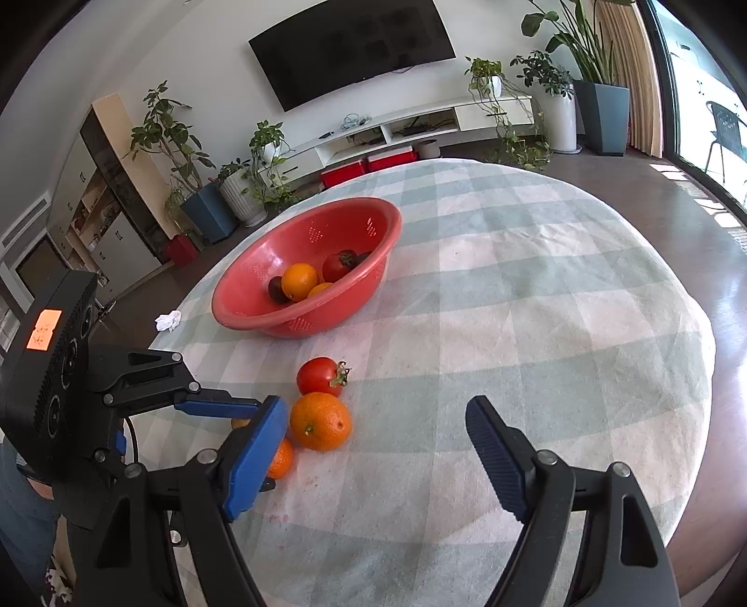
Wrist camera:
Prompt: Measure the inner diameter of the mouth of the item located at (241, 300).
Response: 18 cm

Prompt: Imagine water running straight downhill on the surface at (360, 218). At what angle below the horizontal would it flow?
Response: 64°

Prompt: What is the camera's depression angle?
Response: 39°

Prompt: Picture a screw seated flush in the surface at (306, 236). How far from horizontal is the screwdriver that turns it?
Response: 23°

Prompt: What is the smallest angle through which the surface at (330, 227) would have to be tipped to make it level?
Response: 64°

